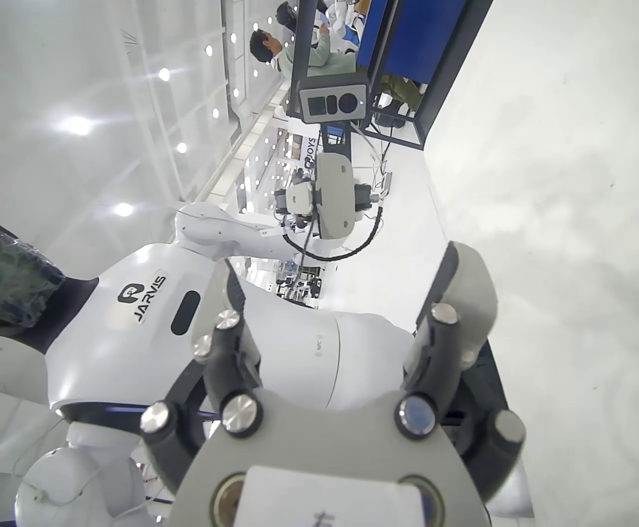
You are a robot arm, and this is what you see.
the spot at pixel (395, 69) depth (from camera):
136.4 centimetres
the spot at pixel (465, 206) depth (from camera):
38.7 centimetres
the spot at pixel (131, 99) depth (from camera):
322.1 centimetres
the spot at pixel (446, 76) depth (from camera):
116.0 centimetres
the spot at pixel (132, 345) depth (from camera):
28.5 centimetres
